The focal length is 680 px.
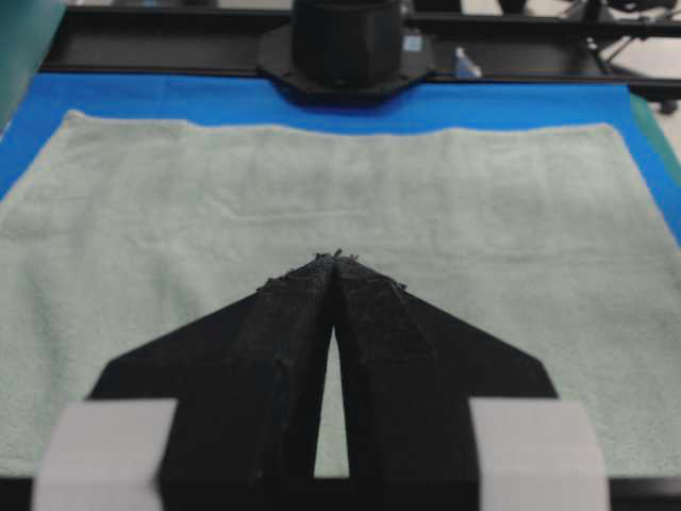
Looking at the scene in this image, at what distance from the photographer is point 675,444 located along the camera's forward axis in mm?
88
